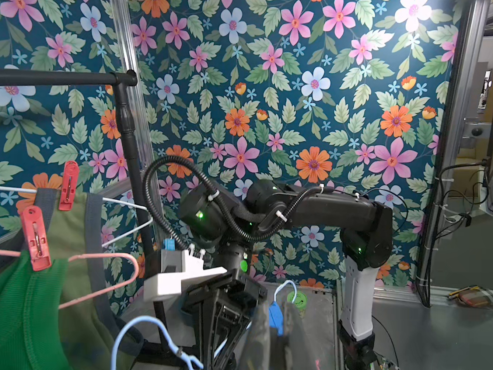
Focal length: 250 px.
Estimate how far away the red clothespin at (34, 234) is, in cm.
22.3
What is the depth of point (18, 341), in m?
0.233
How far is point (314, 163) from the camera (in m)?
0.843
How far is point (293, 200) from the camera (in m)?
0.406
